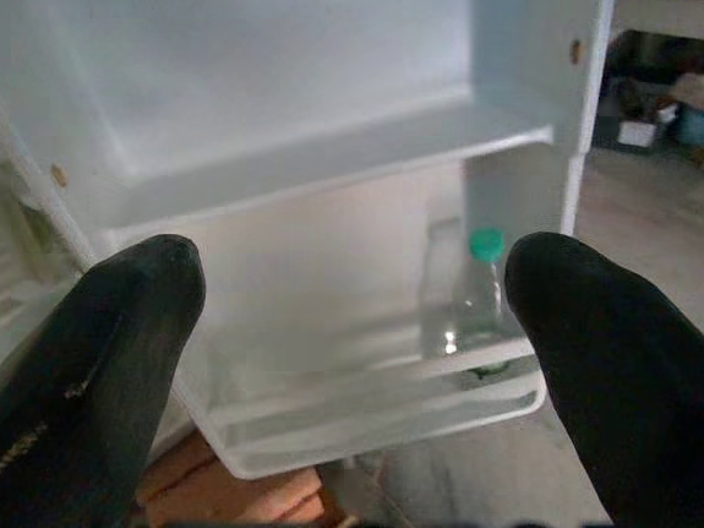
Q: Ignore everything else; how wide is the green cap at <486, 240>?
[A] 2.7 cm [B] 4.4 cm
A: A
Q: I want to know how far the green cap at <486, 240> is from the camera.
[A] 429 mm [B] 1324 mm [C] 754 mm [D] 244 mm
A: A
